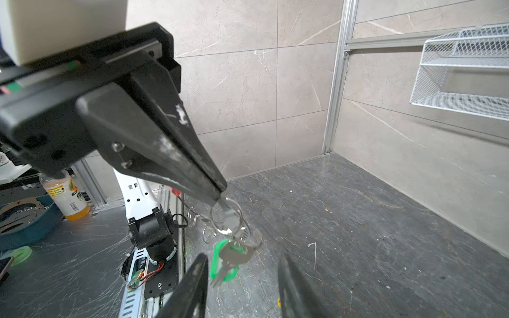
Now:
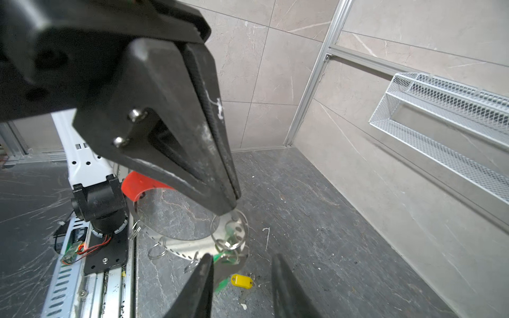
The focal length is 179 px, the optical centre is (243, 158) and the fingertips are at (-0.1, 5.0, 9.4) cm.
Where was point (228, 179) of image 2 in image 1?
[204, 175]
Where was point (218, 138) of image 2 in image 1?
[184, 142]
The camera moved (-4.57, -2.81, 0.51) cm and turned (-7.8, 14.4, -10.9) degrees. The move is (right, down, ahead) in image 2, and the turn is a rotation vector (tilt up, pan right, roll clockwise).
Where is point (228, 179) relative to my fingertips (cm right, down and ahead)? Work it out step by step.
Same point in image 1: (204, 175)
Lens distortion: small
With the camera's turn undone = (204, 175) rotated by (7.8, -14.4, 10.9) degrees = (153, 138)
Parallax in x = 153 - 228 = -75 px
Pixels from centre = 153 - 243 = -90 px
Depth = (focal length × move right - pixels from centre × move ahead) / parallax = (179 × (-4.57) - (-90) × 0.51) / (-75) = (-818.03 - (-45.9)) / (-75) = -772.13 / (-75) = 10.3 cm
Right of the camera = (x - centre x) × depth / focal length = (228 - 243) × 10.3 / 179 = -0.9 cm
Down from the camera = (y - centre y) × depth / focal length = (179 - 158) × 10.3 / 179 = 1.2 cm
Offset = (right, down, depth) - fingertips = (-0.9, 1.2, 10.3) - (-0.1, 5.0, 9.4) = (-0.8, -3.8, 0.9) cm
Between the fingers? no
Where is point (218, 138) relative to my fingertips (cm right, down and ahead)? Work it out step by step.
Same point in image 1: (184, 142)
Lens distortion: small
With the camera's turn undone = (184, 142) rotated by (7.8, -14.4, 10.9) degrees = (133, 96)
Parallax in x = 133 - 218 = -85 px
Pixels from centre = 133 - 243 = -110 px
Depth = (focal length × move right - pixels from centre × move ahead) / parallax = (179 × (-4.57) - (-110) × 0.51) / (-85) = (-818.03 - (-56.1)) / (-85) = -761.93 / (-85) = 9.0 cm
Right of the camera = (x - centre x) × depth / focal length = (218 - 243) × 9.0 / 179 = -1.3 cm
Down from the camera = (y - centre y) × depth / focal length = (138 - 158) × 9.0 / 179 = -1.0 cm
Offset = (right, down, depth) - fingertips = (-1.3, -1.0, 9.0) - (-0.1, 5.0, 9.4) = (-1.2, -6.0, -0.4) cm
Between the fingers? no
